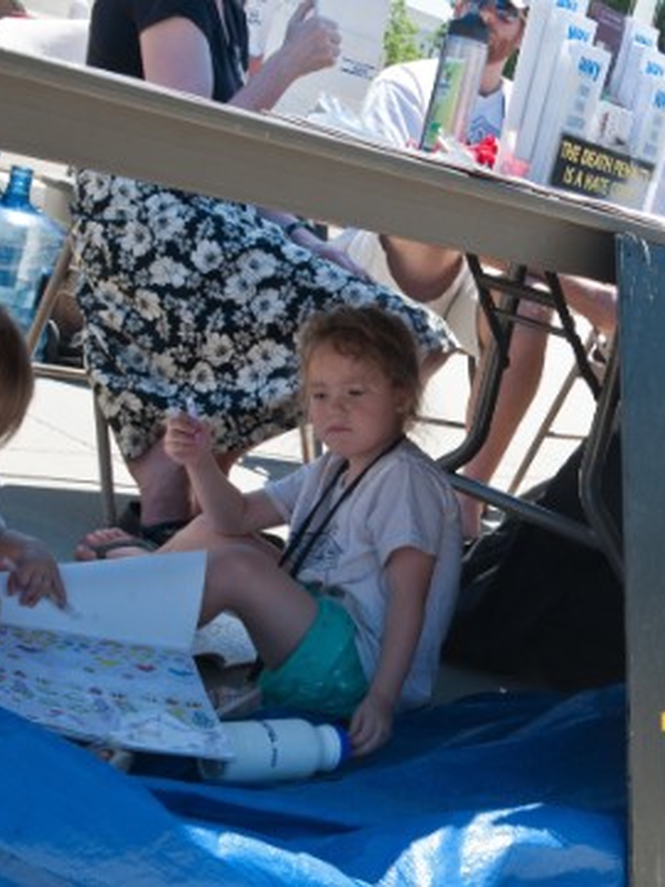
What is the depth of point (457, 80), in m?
2.932
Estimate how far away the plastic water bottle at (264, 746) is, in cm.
258.4
